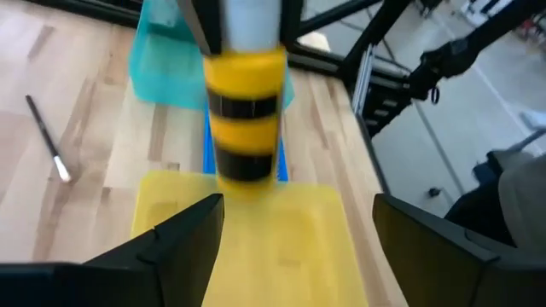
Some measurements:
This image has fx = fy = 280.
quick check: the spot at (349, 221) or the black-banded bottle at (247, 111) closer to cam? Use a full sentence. For the spot at (349, 221) versus the black-banded bottle at (247, 111), closer to the camera is the black-banded bottle at (247, 111).
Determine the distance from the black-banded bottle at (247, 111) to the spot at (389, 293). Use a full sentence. The distance of the black-banded bottle at (247, 111) from the spot at (389, 293) is about 411 mm.
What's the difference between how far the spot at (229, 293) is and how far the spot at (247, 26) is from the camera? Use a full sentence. The depth gap between the spot at (247, 26) and the farther spot at (229, 293) is 234 mm.
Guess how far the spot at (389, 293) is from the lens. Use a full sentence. The spot at (389, 293) lies at roughly 404 mm from the camera.
